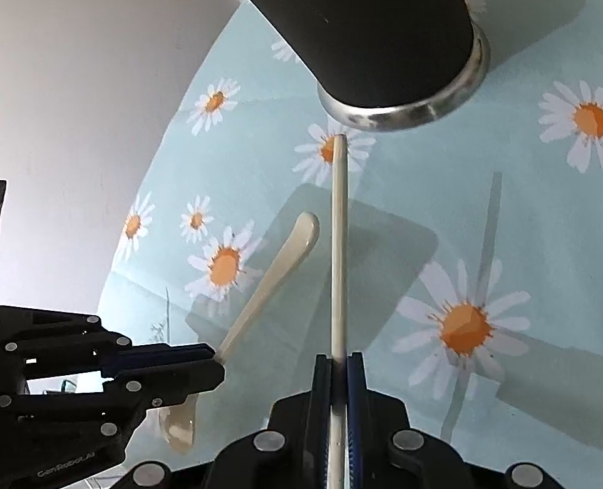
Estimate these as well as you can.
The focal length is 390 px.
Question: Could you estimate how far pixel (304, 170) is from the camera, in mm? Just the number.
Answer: 243

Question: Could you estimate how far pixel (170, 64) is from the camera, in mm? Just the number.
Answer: 1393

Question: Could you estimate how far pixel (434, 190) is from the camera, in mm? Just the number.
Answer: 193

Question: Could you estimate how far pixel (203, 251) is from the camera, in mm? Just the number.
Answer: 269

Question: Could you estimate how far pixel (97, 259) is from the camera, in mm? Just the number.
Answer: 1330

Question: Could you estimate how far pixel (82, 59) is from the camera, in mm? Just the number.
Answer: 1094

